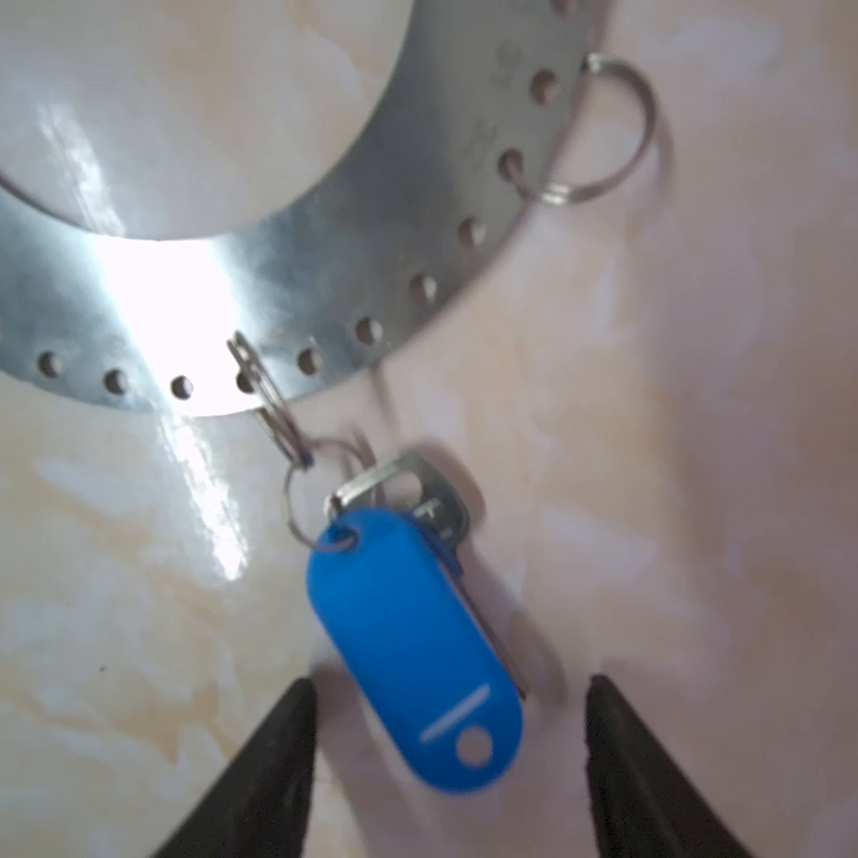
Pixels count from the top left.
How long do you think the blue tag located at (397, 620) is (cm)?
5 cm
Camera-to-blue tag located at (397, 620) range (cm)?
8 cm
What's the grasp width for the blue tag located at (397, 620) (cm)?
2 cm
